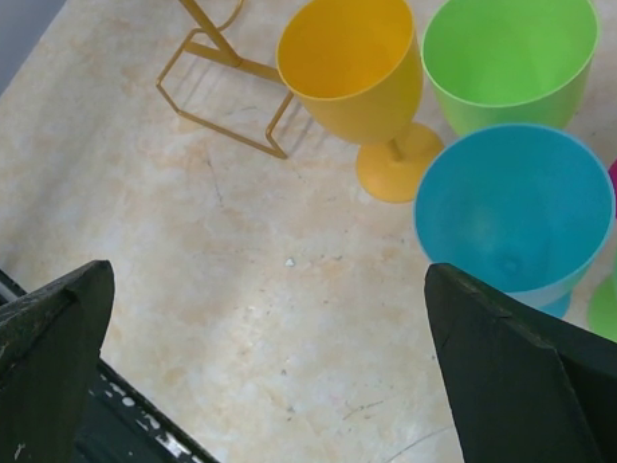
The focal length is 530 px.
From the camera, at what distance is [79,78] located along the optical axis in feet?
2.075

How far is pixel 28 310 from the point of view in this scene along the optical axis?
10.3 centimetres

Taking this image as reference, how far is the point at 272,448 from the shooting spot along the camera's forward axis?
0.405 meters

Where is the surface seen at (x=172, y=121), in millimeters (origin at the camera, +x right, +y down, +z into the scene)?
(-146, -118, 552)

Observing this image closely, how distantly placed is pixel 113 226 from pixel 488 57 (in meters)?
0.392

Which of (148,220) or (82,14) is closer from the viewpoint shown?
(148,220)

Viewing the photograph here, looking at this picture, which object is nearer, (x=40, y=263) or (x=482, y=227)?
(x=482, y=227)

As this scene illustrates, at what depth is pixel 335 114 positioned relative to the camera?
0.997 ft

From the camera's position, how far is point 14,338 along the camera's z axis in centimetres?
9.3

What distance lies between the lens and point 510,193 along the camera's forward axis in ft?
0.968

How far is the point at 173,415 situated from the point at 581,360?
0.413m

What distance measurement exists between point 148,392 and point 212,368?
6.6 cm

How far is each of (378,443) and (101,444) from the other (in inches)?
9.54

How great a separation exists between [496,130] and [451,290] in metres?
0.147

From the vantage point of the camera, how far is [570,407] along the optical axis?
0.083m

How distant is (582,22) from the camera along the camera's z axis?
0.265 meters

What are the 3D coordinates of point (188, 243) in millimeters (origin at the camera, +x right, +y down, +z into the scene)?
(-113, 11, 493)

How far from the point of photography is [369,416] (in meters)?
0.389

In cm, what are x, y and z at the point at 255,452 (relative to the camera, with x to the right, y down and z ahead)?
(-4.1, 16.9, 40.8)

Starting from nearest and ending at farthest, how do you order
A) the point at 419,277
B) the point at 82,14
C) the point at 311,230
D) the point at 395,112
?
1. the point at 395,112
2. the point at 419,277
3. the point at 311,230
4. the point at 82,14

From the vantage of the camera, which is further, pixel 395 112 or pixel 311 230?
pixel 311 230

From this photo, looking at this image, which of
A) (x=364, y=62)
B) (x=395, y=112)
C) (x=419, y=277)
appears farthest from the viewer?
(x=419, y=277)

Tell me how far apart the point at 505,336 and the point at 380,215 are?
33.5 cm
